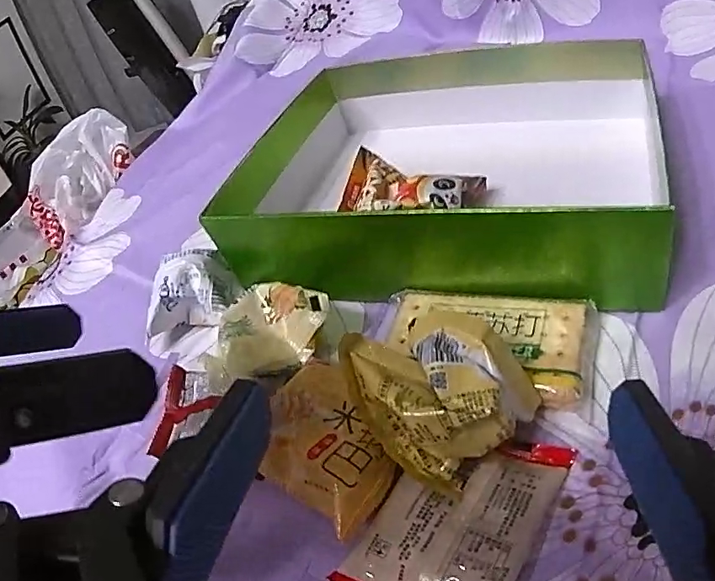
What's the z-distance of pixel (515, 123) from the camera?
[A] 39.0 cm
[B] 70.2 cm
A
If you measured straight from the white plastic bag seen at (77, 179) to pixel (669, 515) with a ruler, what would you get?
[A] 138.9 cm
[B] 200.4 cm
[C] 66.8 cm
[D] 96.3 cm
D
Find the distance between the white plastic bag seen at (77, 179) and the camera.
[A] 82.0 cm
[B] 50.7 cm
A
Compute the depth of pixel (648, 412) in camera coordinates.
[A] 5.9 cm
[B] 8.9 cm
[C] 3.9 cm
B
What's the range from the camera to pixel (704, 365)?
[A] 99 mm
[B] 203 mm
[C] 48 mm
B
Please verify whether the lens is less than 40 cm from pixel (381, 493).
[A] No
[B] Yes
B
